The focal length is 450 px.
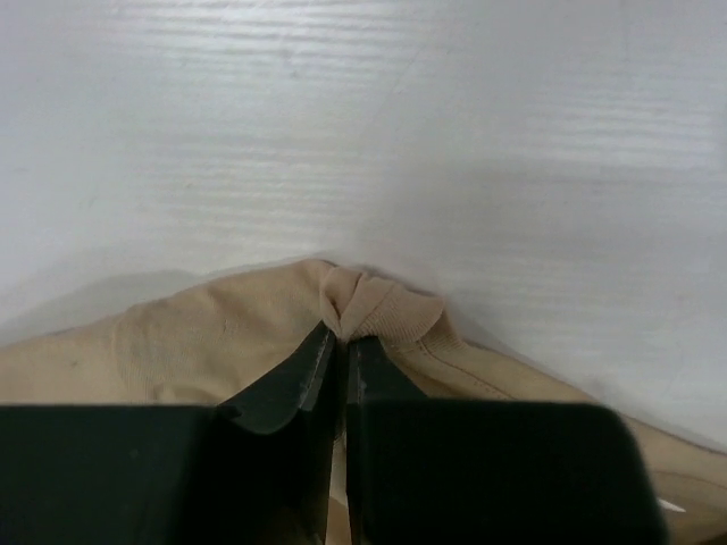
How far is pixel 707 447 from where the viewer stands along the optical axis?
0.161 meters

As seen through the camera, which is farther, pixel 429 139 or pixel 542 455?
pixel 429 139

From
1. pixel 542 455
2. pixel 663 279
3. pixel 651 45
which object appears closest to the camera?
pixel 542 455

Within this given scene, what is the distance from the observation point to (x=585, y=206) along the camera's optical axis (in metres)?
0.136

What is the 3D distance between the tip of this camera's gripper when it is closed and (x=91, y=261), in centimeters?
8.9

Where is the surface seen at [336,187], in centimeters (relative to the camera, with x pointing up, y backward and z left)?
(2.9, -13.8, 0.7)

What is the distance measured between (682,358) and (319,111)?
146 millimetres

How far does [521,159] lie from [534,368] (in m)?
0.071

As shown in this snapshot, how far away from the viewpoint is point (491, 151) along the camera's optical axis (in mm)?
133

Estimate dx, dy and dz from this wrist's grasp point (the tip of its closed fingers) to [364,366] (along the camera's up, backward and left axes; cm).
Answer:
(-0.3, 4.7, -0.7)

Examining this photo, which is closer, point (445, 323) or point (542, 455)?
point (542, 455)

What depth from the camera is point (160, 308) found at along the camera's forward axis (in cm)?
15.0

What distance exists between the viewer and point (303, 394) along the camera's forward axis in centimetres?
8.6

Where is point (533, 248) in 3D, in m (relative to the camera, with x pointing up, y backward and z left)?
(0.010, -0.141, -0.056)

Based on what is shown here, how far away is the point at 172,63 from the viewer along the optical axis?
13.0cm

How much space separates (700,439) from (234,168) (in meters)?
0.189

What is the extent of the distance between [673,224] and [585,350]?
0.158ft

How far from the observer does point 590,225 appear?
0.453 feet

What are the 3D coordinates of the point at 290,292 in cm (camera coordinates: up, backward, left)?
(-0.4, -14.6, 2.2)

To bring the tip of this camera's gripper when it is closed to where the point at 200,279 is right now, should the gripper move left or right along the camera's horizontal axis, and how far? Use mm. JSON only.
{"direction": "left", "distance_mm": 48}

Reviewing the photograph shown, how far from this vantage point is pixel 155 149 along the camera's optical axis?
137 mm

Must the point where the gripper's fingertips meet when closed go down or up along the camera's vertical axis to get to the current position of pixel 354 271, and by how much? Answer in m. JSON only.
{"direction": "up", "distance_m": 0.019}

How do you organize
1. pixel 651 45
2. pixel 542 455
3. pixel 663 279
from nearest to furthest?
pixel 542 455, pixel 651 45, pixel 663 279

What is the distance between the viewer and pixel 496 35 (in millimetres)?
123

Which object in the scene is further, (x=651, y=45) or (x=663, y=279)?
(x=663, y=279)

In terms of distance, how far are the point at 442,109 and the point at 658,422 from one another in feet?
0.441

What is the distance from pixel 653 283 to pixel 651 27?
75 mm
